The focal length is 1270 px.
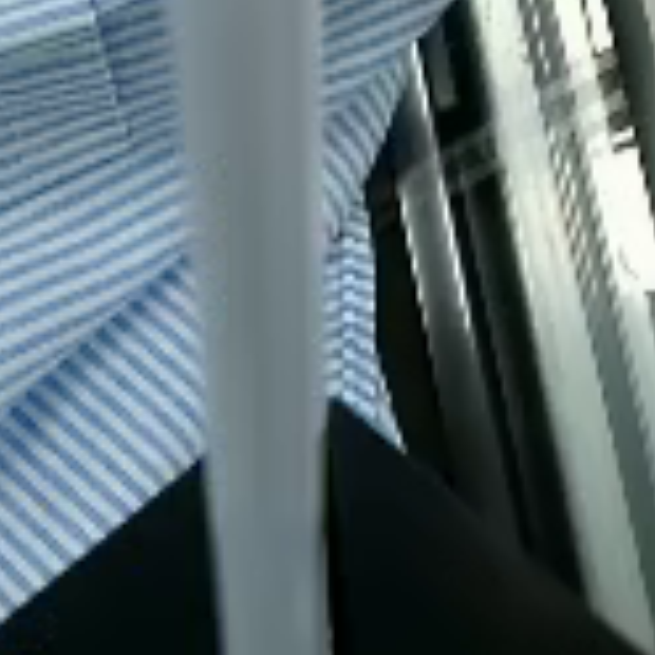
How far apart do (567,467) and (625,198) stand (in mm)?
66

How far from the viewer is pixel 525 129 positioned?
305mm

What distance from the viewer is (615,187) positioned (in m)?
0.309

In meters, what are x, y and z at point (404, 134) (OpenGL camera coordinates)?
(0.018, 0.045, -0.298)

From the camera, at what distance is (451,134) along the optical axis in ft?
0.988

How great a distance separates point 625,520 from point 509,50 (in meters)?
0.115

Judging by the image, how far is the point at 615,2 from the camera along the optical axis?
31.3 cm

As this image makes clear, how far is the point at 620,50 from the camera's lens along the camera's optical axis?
12.29 inches

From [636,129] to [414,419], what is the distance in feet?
0.298

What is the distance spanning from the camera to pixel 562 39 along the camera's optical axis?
0.309 metres

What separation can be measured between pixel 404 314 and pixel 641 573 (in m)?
0.083

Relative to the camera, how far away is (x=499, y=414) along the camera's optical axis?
0.982 ft

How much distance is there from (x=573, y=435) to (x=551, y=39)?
0.096 m

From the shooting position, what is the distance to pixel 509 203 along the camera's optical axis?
0.303m

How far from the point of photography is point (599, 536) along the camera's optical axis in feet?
0.990

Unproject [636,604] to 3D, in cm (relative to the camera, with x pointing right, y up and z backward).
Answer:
(7.2, -6.4, -30.3)

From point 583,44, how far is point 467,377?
0.087 m

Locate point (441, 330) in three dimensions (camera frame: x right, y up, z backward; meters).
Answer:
(0.026, -0.001, -0.298)
